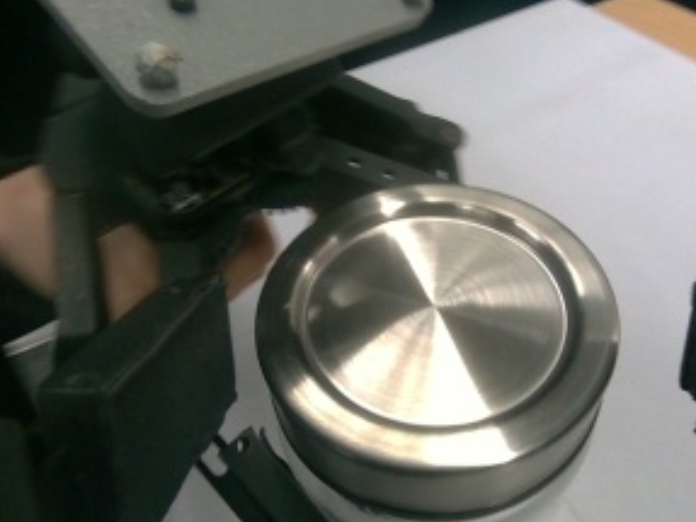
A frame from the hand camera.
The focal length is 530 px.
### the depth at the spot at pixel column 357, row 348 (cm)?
11.0 centimeters.

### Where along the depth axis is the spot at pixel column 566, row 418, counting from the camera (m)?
0.097 meters.

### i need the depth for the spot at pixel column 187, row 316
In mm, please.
82 millimeters.

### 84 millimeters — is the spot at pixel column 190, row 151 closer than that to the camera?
No.

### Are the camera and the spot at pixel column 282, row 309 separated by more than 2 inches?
Yes.

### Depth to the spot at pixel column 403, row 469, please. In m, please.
0.096 meters.

